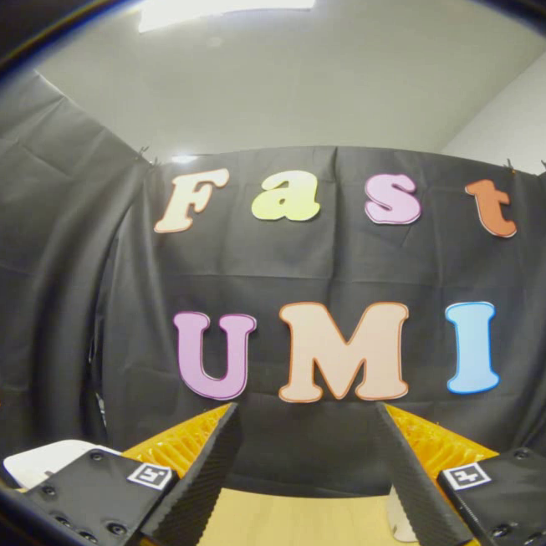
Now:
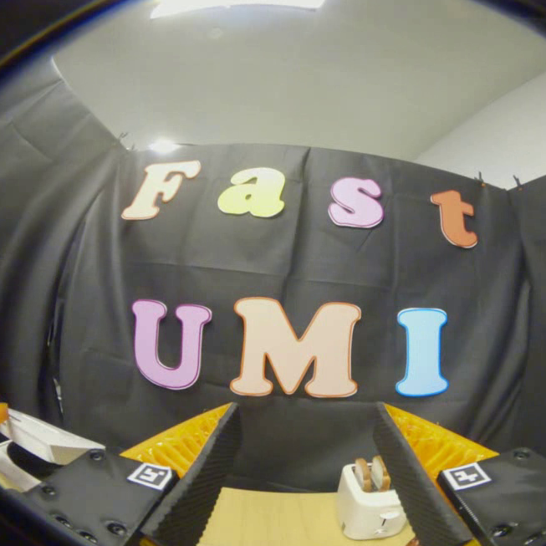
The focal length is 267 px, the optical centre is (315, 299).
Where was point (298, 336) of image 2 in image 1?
[346, 339]
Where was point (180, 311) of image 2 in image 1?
[223, 321]
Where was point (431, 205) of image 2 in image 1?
[466, 196]
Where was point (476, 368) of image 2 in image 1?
[526, 360]
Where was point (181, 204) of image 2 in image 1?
[214, 213]
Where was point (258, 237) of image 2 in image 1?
[297, 241]
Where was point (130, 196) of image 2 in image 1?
[161, 209]
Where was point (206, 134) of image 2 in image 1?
[228, 142]
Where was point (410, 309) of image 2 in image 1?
[457, 304]
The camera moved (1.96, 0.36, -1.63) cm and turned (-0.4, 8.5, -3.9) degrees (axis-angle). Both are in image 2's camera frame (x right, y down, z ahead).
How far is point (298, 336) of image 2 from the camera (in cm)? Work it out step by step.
Match in image 1: (346, 339)
Lens distortion: too large to triangulate
Depth ≈ 81.5 cm
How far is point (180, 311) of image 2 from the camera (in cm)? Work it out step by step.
Match in image 1: (223, 321)
Lens distortion: too large to triangulate
Depth ≈ 75.4 cm
